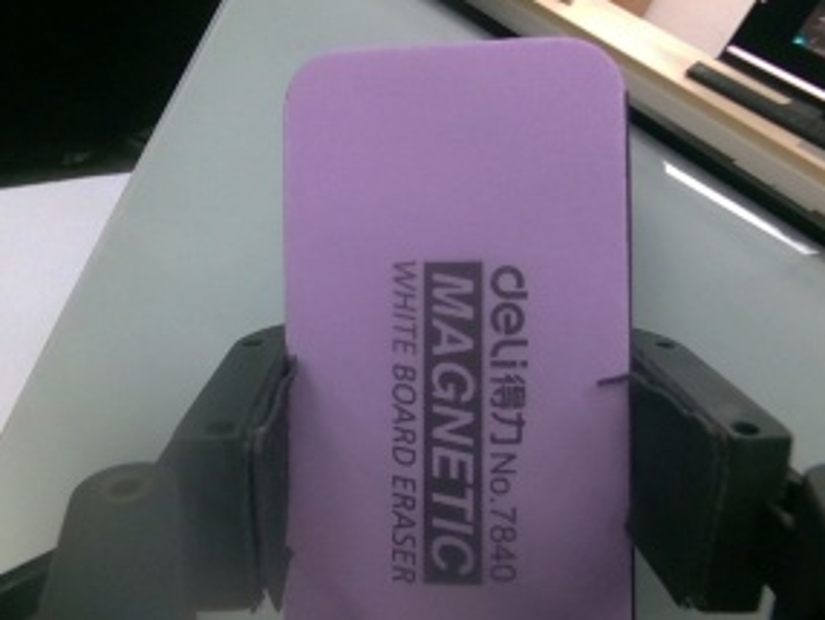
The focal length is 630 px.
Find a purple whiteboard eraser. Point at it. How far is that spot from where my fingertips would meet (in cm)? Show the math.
Where the fingertips would meet: pixel (443, 382), depth ≈ 11.2 cm
Purple whiteboard eraser: pixel (460, 569), depth ≈ 9.0 cm
Ahead = object depth - fingertip depth = 9.0 - 11.2 = -2.2 cm
Right of the fingertips ≈ 0.1 cm
Down from the fingertips ≈ 2.5 cm
Distance = √(ahead² + right² + down²) = √((-2.2)² + 0.1² + 2.5²) = 3.3 cm
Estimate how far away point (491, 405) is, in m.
0.09
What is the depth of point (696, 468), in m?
0.07
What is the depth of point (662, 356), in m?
0.09
